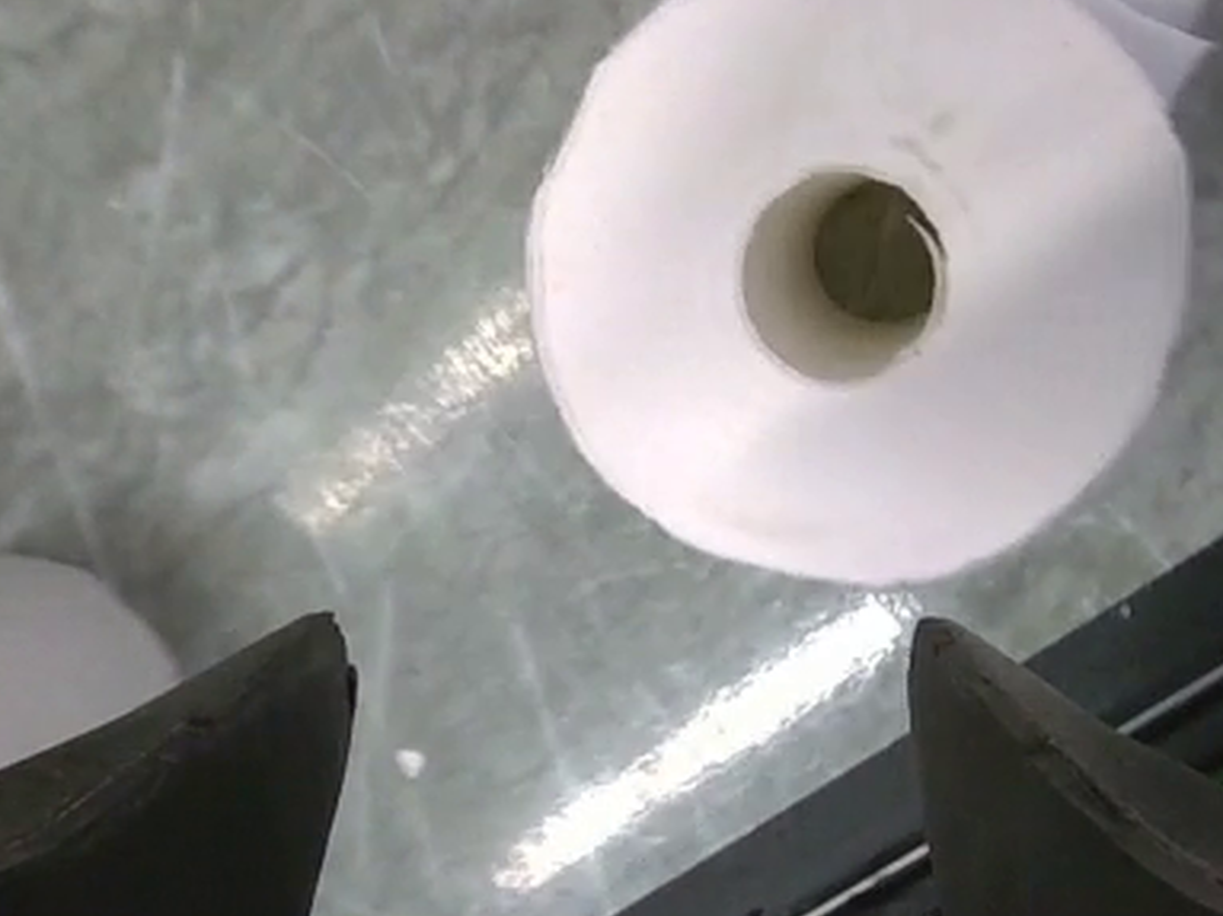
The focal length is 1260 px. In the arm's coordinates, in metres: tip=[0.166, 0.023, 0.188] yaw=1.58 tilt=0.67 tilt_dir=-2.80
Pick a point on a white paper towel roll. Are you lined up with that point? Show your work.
White paper towel roll: at (819, 426)
Spot straight below the gripper: (759, 497)
Gap right in the picture: about 0.011 m
Gap up in the picture: about 0.013 m
Picture right, in the arm's axes = (cos(yaw), sin(yaw)) = (cos(1.58), sin(1.58)) = (-0.009, 1.000)
Picture up, in the arm's axes = (-sin(yaw), cos(yaw)) = (-1.000, -0.009)
Move = gap right * picture right + gap up * picture up = 0.011 * (-0.009, 1.000) + 0.013 * (-1.000, -0.009) = (-0.013, 0.011) m
New position = tip + move = (0.166, 0.023) + (-0.013, 0.011) = (0.153, 0.034) m
Length of the move = sqrt((-0.013)^2 + 0.011^2) = 0.017 m
Lined up (within 0.02 m)? 0.017 < 0.02, so yes
